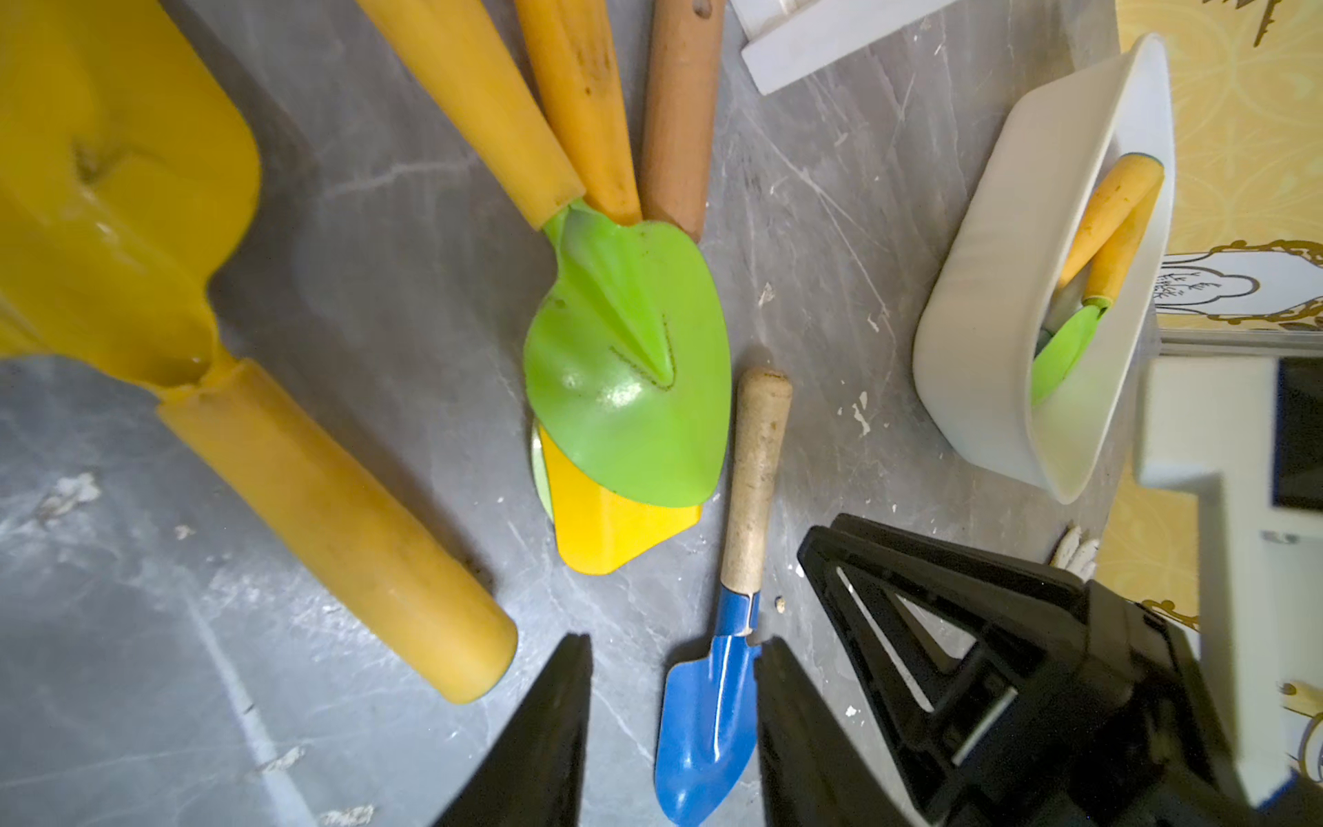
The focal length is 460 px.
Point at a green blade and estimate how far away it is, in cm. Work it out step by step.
Pixel: (627, 346)
Opposite edges: (608, 488), (657, 223)
Apparent span = √((657 − 608)² + (488 − 223)²) = 269 px
Physical span ≈ 7.7 cm
Depth = focal length × physical span / apparent span = 460 × 7.7 / 269 = 13.2 cm
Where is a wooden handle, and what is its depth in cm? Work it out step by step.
Pixel: (765, 386)
Opposite edges: (733, 591), (769, 369)
Apparent span = √((769 − 733)² + (591 − 369)²) = 225 px
Physical span ≈ 9.1 cm
Depth = focal length × physical span / apparent span = 460 × 9.1 / 225 = 18.6 cm
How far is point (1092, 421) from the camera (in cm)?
30.9
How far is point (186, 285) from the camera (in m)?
0.09
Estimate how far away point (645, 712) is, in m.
0.20
